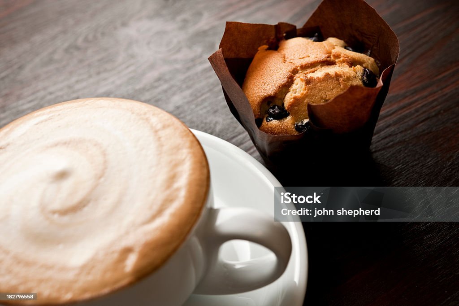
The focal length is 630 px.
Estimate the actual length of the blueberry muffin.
roughly 7.0 cm
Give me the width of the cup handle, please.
roughly 4.0 cm
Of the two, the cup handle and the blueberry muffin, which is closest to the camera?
the cup handle
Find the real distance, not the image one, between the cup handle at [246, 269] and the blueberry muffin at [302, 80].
roughly 11.8 cm
